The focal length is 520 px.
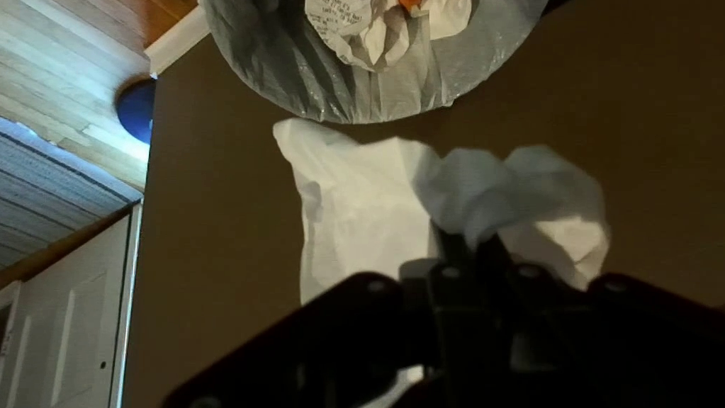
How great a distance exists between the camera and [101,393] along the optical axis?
75.57 inches

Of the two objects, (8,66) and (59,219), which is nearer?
(8,66)

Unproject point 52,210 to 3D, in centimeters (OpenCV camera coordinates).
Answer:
(-133.9, 2.6, 225.1)

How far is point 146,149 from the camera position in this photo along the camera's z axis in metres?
2.01

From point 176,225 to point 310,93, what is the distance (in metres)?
0.81

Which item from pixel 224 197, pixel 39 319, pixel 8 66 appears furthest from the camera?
pixel 39 319

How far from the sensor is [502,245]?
14.6 centimetres

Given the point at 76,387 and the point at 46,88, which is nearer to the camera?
the point at 46,88

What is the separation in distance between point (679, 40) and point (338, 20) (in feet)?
1.56

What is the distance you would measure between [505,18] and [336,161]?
0.35 meters

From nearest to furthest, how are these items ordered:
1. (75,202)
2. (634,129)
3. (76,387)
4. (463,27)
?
(463,27), (634,129), (76,387), (75,202)

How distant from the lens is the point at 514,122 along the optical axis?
2.517ft

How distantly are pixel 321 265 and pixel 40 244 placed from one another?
2729 mm

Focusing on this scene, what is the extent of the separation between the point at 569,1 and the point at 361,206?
75.6 centimetres

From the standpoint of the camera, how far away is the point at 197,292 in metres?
1.05

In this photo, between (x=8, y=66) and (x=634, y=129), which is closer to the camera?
(x=634, y=129)

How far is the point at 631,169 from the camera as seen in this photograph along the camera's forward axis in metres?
0.64

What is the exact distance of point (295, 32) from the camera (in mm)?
489

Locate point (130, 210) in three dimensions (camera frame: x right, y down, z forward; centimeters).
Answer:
(-103.9, 2.7, 233.9)

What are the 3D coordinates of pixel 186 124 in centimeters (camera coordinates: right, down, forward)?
(-45.8, -20.8, 135.6)

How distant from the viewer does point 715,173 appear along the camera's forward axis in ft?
1.91

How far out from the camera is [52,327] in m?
2.34

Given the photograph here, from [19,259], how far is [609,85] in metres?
2.76
